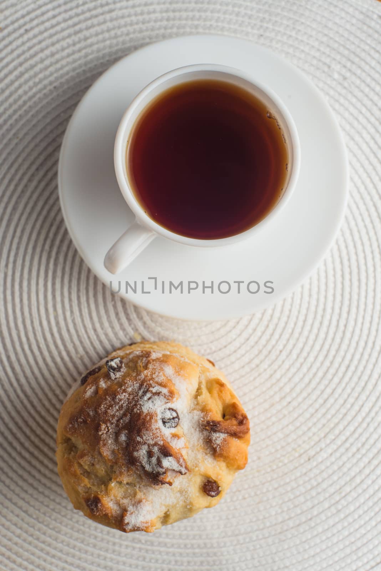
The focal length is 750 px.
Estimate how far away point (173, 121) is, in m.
0.363
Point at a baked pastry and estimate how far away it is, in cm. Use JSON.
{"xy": [150, 437], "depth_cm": 35.1}
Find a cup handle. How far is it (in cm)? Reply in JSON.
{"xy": [127, 248], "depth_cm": 33.4}
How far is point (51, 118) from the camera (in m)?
0.410
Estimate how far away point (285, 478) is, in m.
0.412
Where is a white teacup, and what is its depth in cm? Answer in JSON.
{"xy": [121, 140], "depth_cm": 34.1}
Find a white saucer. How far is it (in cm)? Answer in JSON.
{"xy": [202, 264], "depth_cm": 37.2}
